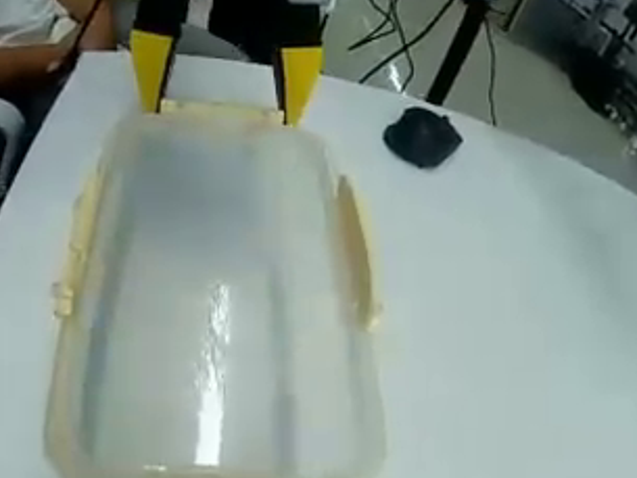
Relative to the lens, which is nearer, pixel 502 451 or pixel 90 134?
pixel 502 451

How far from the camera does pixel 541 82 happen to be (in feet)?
10.525

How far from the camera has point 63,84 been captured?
53.0cm

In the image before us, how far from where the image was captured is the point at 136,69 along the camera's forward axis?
193mm

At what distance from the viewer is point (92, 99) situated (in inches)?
13.71

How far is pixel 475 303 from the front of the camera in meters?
0.331

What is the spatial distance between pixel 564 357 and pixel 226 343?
30.3 cm

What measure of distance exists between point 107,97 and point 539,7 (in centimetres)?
464.5

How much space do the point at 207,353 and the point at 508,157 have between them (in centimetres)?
46.1

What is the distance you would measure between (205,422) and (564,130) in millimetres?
3220

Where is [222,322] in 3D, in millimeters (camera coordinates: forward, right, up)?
(193, -43, -38)

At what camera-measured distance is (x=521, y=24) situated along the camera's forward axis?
12.205ft

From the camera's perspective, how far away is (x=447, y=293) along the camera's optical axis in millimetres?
328

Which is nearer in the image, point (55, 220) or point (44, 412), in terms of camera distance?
point (44, 412)

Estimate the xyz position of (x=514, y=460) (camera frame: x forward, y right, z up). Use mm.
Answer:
(257, 146, -144)

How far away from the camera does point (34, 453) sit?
16.7 centimetres

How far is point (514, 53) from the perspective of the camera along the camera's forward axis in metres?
3.443

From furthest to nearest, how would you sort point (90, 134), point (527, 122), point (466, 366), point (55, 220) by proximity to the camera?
point (527, 122) > point (90, 134) > point (466, 366) > point (55, 220)

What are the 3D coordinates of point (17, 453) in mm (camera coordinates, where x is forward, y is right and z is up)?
(163, -146, -108)

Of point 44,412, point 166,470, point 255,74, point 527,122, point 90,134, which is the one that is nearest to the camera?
point 166,470

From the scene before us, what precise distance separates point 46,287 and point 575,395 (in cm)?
40.7

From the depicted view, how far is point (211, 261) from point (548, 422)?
0.276m

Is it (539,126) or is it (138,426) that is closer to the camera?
(138,426)
